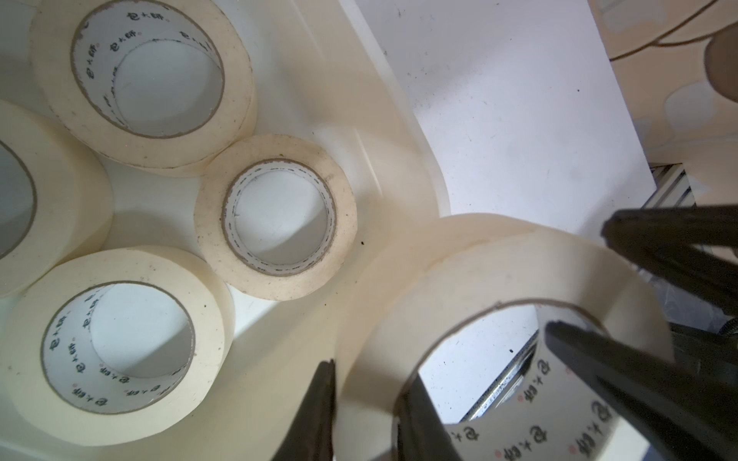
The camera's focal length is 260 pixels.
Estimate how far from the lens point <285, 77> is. 215 mm.
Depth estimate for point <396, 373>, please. 69 mm.
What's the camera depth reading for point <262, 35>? 208 mm.
